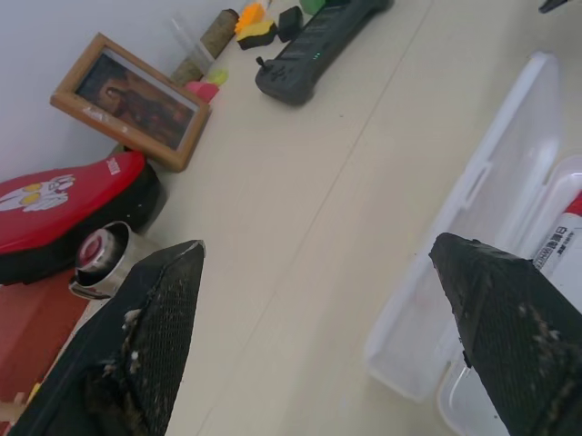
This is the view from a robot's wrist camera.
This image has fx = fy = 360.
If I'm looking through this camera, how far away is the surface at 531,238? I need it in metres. 0.227 m
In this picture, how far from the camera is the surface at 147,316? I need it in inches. 2.5 in
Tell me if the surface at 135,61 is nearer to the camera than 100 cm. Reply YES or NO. YES
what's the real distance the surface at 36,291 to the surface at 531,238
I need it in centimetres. 45.1 cm
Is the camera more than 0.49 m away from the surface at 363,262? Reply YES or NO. NO
